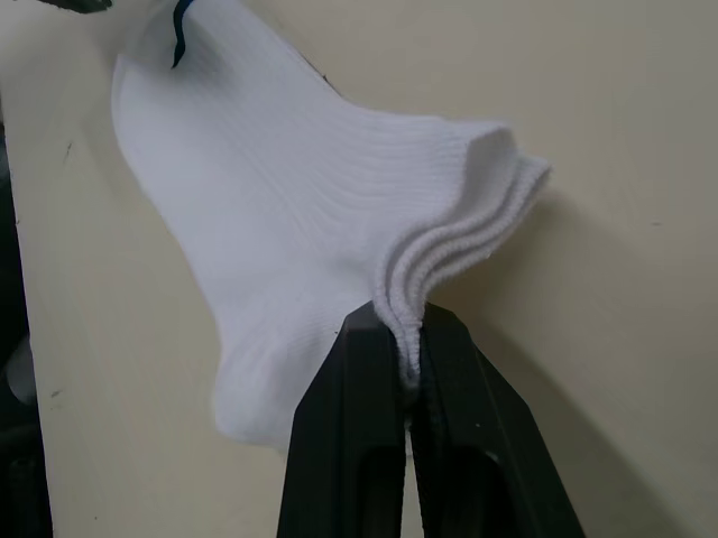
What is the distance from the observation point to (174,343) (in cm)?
16.6

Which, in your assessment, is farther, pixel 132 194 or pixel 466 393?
pixel 132 194

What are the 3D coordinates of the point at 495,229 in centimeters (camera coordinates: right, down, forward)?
(2.7, -0.8, 8.8)

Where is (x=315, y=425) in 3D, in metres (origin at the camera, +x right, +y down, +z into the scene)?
(-0.006, 0.023, 0.063)

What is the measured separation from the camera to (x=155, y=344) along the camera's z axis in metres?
0.17

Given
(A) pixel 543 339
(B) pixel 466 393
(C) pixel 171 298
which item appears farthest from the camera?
(C) pixel 171 298

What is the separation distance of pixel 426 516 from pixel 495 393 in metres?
0.02

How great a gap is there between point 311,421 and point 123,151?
20.9 cm

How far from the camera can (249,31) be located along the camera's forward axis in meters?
0.18

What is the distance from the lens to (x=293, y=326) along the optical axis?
0.346 feet

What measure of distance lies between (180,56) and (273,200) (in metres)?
0.11

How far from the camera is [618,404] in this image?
0.303 feet

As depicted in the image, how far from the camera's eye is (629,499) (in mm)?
87

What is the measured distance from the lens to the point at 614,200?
0.10 m

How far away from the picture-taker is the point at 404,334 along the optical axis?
0.07 m

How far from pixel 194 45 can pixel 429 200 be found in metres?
0.16

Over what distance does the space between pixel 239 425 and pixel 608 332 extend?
0.09 metres

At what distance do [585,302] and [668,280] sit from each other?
0.057 feet

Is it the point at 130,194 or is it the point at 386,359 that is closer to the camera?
the point at 386,359

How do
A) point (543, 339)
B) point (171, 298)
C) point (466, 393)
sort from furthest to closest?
point (171, 298)
point (543, 339)
point (466, 393)

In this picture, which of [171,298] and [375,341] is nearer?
[375,341]

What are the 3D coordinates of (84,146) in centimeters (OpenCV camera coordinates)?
(-15.8, -6.9, 24.9)

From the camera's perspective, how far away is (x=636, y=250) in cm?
9.7
